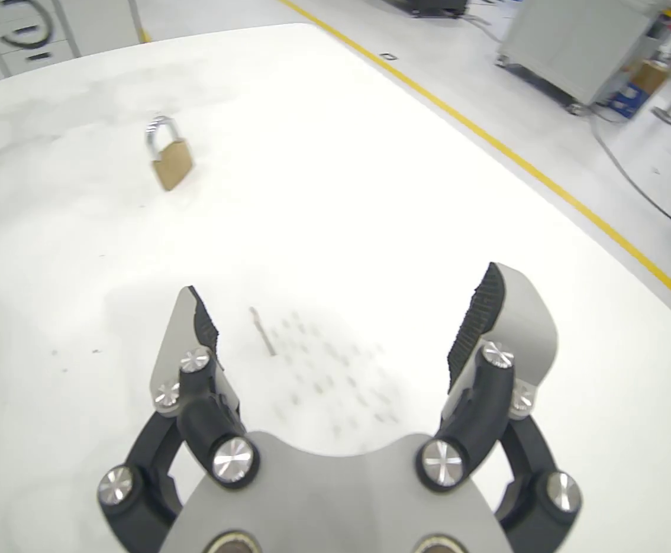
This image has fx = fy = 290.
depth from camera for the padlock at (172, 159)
10.4 in
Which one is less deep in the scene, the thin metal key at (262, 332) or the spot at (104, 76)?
the thin metal key at (262, 332)
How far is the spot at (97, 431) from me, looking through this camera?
6.7 in
